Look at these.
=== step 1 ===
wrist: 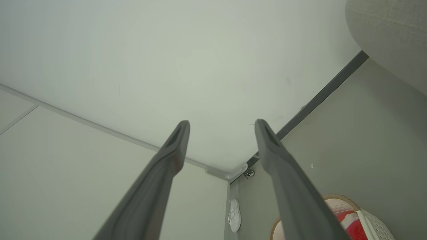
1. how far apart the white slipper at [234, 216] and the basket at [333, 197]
About 658 mm.
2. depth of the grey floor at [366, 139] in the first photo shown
About 472 mm.
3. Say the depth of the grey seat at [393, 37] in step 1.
About 216 mm.
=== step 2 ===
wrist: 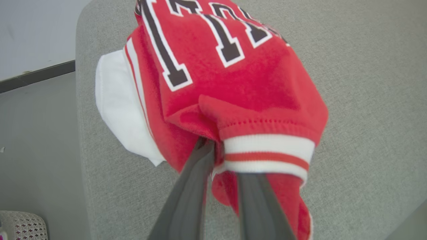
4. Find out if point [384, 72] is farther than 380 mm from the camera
No.
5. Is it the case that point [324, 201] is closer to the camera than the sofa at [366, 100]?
Yes.
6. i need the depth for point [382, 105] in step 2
About 197 mm.
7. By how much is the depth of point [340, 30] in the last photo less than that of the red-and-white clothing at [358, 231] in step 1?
75 mm.
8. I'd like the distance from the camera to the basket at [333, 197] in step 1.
About 356 mm.
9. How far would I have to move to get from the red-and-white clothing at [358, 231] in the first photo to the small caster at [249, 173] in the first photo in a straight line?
About 635 mm.
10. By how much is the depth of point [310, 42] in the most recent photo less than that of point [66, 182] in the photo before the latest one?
468 mm.
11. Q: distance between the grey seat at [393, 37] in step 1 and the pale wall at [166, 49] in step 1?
About 596 mm.
